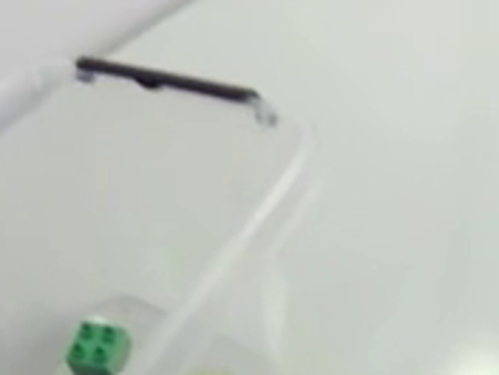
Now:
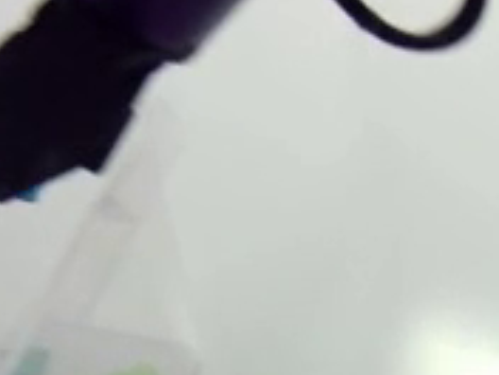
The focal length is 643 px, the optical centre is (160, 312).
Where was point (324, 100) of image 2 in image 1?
[442, 134]
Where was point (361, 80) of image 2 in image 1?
[480, 122]
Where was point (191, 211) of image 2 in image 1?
[294, 220]
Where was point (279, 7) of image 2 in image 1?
[409, 24]
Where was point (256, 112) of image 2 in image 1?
[373, 130]
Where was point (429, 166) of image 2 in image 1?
out of view
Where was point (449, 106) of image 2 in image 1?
out of view
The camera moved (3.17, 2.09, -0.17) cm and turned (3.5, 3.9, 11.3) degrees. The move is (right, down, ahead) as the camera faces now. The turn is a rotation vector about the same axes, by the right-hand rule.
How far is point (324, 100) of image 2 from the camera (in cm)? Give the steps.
Match in image 1: (442, 134)
Lens distortion: too large to triangulate
Depth by eye ≈ 51.8 cm
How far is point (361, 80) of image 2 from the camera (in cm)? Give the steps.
Match in image 1: (480, 122)
Lens distortion: too large to triangulate
Depth by eye ≈ 52.0 cm
